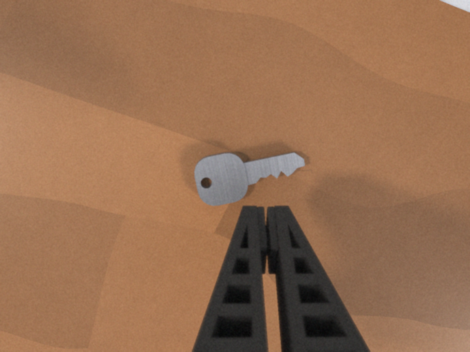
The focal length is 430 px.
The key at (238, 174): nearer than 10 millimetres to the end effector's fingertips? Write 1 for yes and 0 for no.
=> 0
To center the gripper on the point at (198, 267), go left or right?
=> Left.
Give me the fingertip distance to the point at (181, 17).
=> 74 millimetres.
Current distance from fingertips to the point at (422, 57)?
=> 85 millimetres.
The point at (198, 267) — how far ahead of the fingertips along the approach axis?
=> 13 millimetres.
